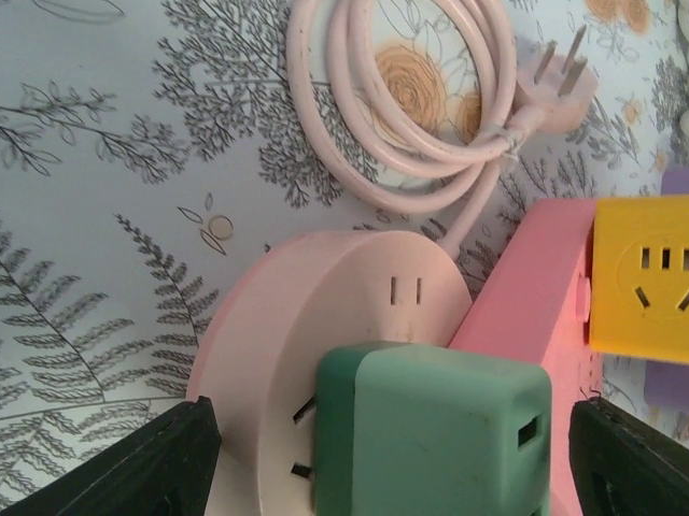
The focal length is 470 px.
Q: Looking at this photo's reflection in a mirror, which side of the picture is the pink power strip on, right or left?
A: left
Q: If a torch held at the camera lights two identical objects, which ends up lit more strongly, the green adapter or the pink power strip?
A: the green adapter
Q: If the pink power strip were slid sideways to the nearer side edge of the photo, which edge would it reach, left or right?
A: right
Q: With equal real widths, which would appear narrower in the image: the pink power strip or the green adapter?
A: the pink power strip
